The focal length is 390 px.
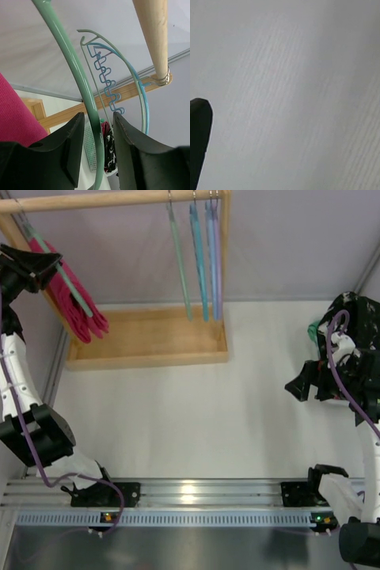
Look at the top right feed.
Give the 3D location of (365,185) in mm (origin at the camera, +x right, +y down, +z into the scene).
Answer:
(75, 84, 359)

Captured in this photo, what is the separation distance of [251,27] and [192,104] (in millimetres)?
291

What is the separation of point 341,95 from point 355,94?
1.4 cm

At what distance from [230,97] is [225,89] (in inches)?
0.43

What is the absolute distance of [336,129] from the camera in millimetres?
373

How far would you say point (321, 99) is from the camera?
0.381 metres

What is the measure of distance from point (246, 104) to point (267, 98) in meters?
0.027

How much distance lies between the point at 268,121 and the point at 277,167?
0.152 ft

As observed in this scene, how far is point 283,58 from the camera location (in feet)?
1.317

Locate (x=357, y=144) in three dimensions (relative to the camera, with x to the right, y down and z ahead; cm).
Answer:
(6.8, 4.6, 36.3)

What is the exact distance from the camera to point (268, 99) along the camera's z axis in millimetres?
408

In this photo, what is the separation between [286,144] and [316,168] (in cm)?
4.0

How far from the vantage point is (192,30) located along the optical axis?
1.502ft

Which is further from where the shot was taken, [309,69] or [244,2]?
[244,2]

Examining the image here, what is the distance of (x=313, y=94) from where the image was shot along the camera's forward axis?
0.385m

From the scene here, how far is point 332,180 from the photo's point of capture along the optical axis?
1.228 ft

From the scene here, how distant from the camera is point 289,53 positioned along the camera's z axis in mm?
398

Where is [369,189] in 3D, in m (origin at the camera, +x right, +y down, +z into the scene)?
(0.079, 0.087, 0.357)

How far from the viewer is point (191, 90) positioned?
456 mm

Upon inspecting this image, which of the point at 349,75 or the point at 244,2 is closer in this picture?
the point at 349,75
